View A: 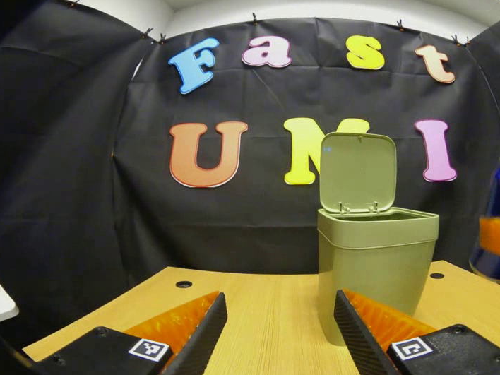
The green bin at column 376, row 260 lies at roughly 26.1 cm from the camera.
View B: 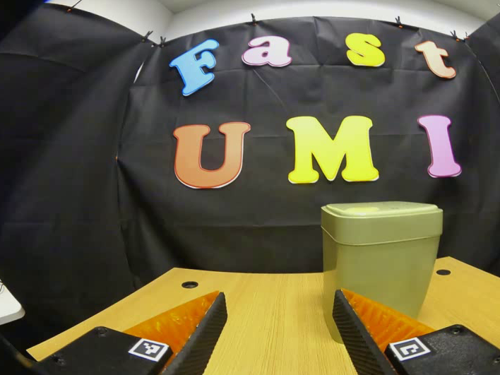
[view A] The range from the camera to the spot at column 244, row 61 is 84.8 cm.
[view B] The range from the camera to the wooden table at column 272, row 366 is 24.8 cm.
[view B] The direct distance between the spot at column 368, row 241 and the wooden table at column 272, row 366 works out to 27.3 cm.
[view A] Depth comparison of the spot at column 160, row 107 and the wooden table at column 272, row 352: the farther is the spot at column 160, row 107.
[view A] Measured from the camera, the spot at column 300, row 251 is 75.2 cm away.
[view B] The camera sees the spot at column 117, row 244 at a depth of 74.2 cm.
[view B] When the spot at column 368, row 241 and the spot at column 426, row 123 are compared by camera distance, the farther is the spot at column 426, row 123.
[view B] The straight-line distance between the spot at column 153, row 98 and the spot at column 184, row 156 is 37.3 cm.
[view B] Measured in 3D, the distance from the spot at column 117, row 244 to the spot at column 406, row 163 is 114.5 cm.
